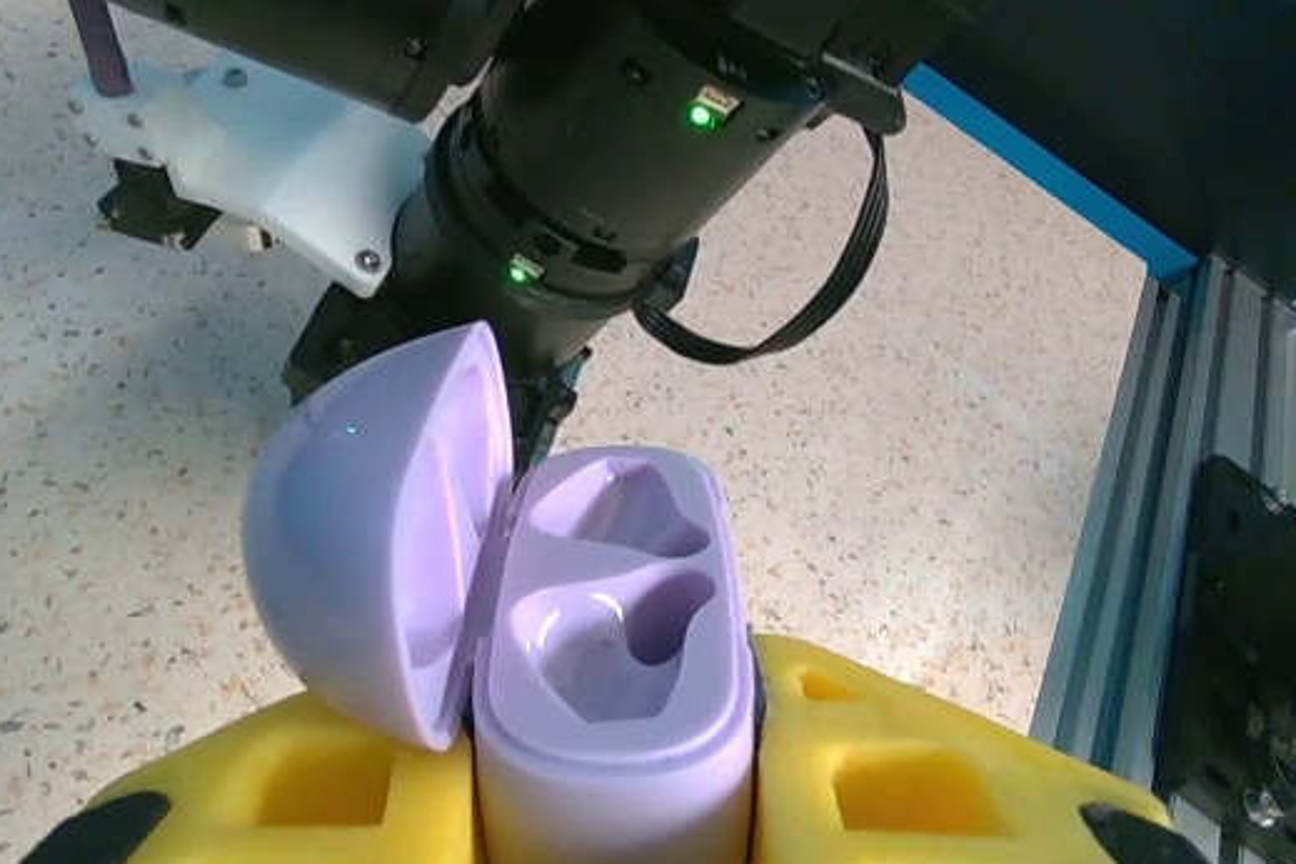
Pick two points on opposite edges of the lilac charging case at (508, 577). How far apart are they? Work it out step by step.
Real span ≈ 4.5 cm
Endpoints: (334, 380), (744, 845)
Span in the image = sqrt((744 - 334)^2 + (845 - 380)^2) = 620 px
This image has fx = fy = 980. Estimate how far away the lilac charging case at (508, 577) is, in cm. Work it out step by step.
Distance from the camera = focal length * real span / span in the image = 980 * 4.5 / 620 = 7.1 cm
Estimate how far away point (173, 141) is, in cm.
21.5
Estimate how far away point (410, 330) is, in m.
0.228
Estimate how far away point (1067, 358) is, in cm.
51.2
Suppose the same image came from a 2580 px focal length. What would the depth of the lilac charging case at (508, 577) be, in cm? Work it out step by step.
Distance from the camera = focal length * real span / span in the image = 2580 * 4.5 / 620 = 18.7 cm
